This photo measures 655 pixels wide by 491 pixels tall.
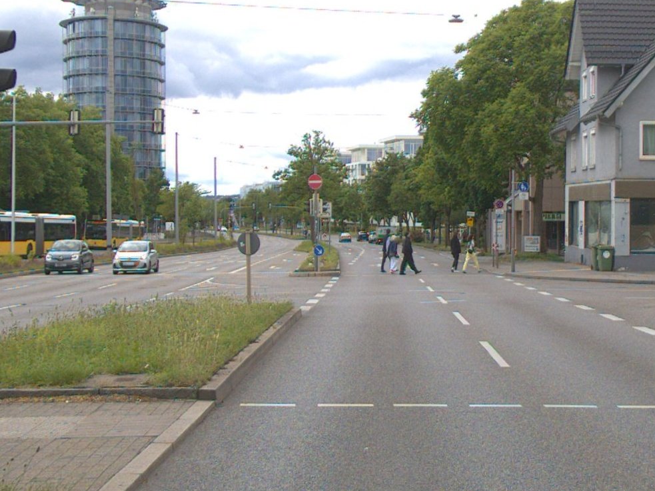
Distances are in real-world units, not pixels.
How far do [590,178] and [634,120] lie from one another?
5.98 metres

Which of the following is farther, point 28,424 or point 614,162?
point 614,162

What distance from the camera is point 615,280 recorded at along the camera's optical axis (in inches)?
1453

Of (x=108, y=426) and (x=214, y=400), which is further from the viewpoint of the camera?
(x=214, y=400)

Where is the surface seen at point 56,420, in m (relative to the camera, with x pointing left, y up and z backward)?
(2.18, -1.34, -8.91)

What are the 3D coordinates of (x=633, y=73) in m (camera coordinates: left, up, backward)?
(-12.66, 6.80, -43.76)

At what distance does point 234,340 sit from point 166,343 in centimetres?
78

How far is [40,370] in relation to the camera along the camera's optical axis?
10.4 meters

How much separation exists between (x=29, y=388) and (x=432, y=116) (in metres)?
54.1

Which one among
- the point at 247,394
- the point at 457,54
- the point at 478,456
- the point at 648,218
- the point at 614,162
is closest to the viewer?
the point at 478,456

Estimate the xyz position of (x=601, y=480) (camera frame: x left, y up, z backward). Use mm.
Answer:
(-1754, -1437, -6790)

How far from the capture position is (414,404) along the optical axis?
32.6 feet

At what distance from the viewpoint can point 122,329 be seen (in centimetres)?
1361

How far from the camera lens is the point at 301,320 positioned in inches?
745

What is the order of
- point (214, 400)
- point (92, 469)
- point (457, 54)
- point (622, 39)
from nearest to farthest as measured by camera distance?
point (92, 469) → point (214, 400) → point (622, 39) → point (457, 54)

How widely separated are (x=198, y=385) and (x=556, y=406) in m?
3.30

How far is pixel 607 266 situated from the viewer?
4307 centimetres

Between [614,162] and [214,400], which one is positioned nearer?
[214,400]

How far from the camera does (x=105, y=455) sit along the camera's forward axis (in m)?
7.45

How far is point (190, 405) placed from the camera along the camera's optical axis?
31.8ft

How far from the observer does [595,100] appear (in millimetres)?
47031

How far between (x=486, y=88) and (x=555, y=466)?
54142 millimetres

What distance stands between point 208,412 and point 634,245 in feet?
120
